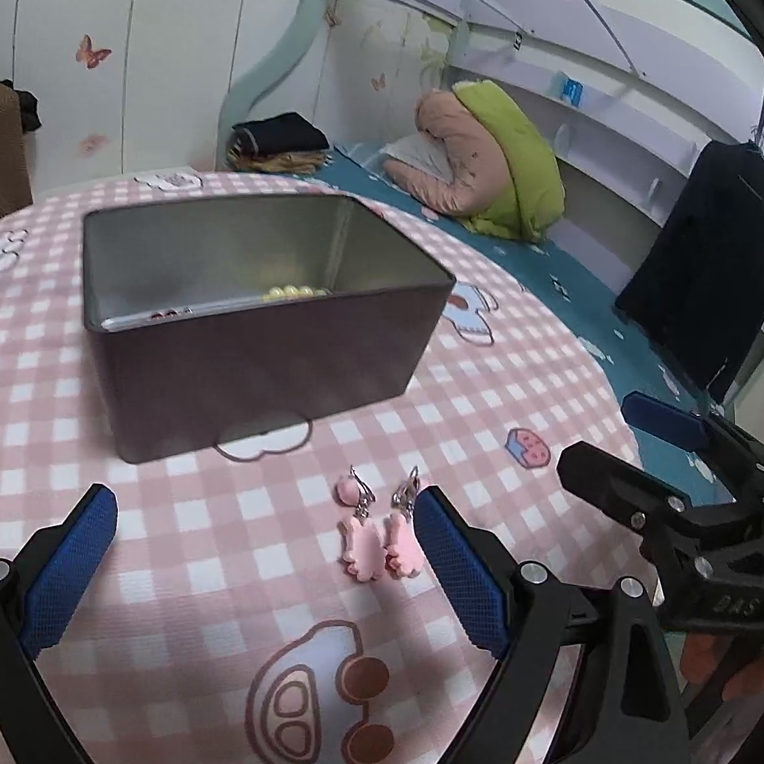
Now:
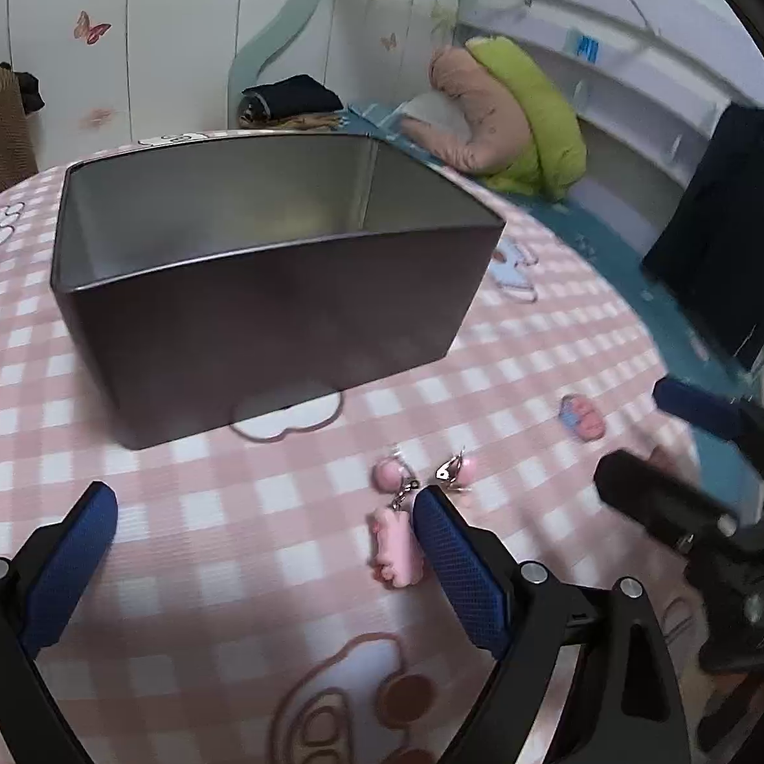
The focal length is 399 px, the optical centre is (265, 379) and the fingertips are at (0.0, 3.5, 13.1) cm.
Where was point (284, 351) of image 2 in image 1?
[265, 387]
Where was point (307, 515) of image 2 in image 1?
[279, 522]
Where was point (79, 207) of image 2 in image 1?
[93, 253]
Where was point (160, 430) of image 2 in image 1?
[157, 448]
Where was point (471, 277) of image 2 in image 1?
[426, 329]
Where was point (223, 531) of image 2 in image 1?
[209, 533]
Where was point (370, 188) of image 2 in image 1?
[344, 246]
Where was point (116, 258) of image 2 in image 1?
[121, 298]
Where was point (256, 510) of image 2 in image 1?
[237, 517]
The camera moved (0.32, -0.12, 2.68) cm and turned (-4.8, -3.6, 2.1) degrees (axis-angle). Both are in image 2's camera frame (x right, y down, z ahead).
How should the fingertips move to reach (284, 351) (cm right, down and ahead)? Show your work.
Same point in image 1: (265, 387)
Lens distortion: small
Without the rotation = (265, 387) rotated by (4.8, 3.6, -2.1) degrees = (290, 353)
Parallax in x = 290 - 284 = 6 px, too small to triangulate
Estimated depth ~ 11.9 cm
Right of the camera = (x - centre x) * depth / focal length = (284 - 265) * 11.9 / 399 = 0.6 cm
Down from the camera = (y - centre y) * depth / focal length = (351 - 379) * 11.9 / 399 = -0.8 cm
From the fingertips = (right, down, depth) - fingertips = (0.6, -0.8, 11.9) - (0.0, 3.5, 13.1) = (0.6, -4.3, -1.2) cm
If I closed now, would that point be between the fingertips? no
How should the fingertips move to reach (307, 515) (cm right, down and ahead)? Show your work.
Same point in image 1: (279, 522)
Lens distortion: small
Without the rotation = (279, 522) rotated by (4.8, 3.6, -2.1) degrees = (308, 485)
Parallax in y = 485 - 515 = -30 px
Pixels from centre = 485 - 379 = 106 px
Depth = (focal length * move down - pixels from centre * move ahead) / parallax = (399 * (-0.12) - 106 * 2.68) / (-30) = (-47.88 - 284.08) / (-30) = -331.96 / (-30) = 11.1 cm
Right of the camera ~ 1.2 cm
Down from the camera ~ 4.0 cm
From the fingertips = (right, down, depth) - fingertips = (1.2, 4.0, 11.1) - (0.0, 3.5, 13.1) = (1.2, 0.5, -2.0) cm
If I closed now, would that point be between the fingertips? yes
